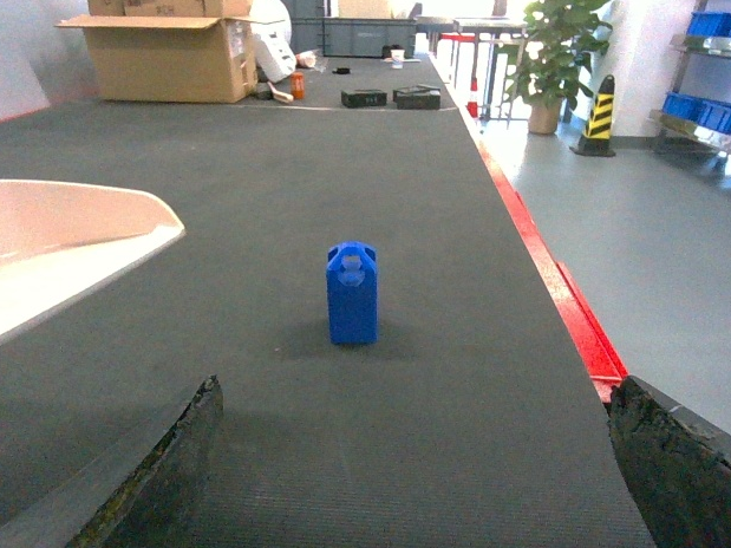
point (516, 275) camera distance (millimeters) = 576
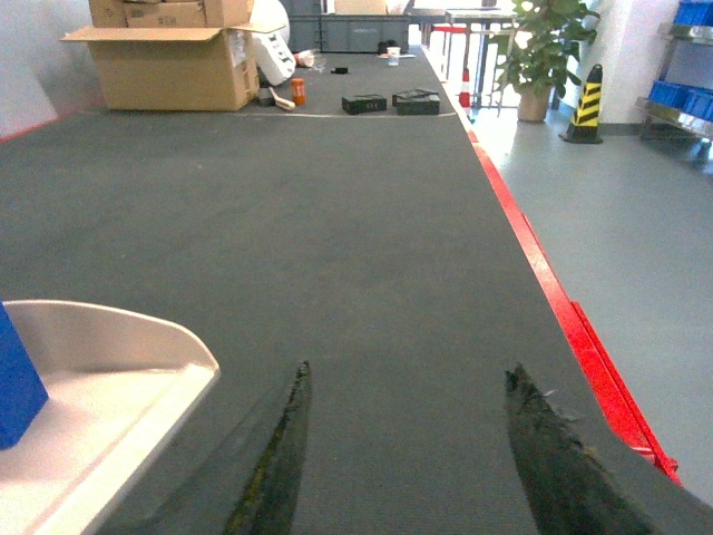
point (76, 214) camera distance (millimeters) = 807
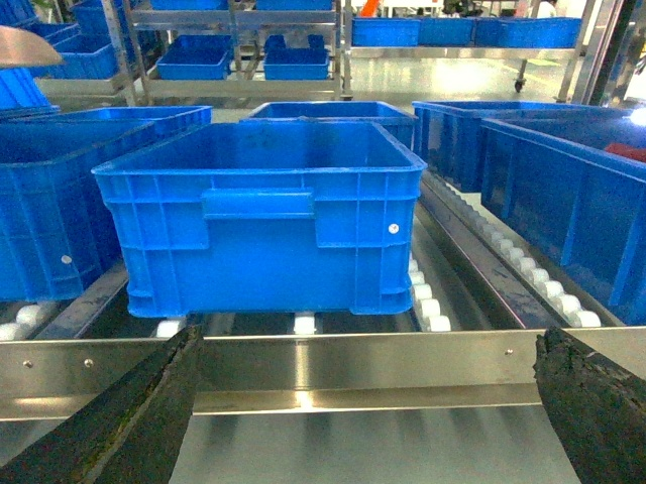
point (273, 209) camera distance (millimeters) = 379
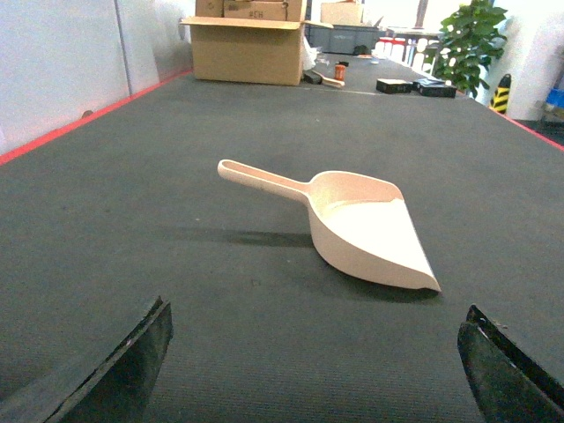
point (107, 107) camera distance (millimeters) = 1069
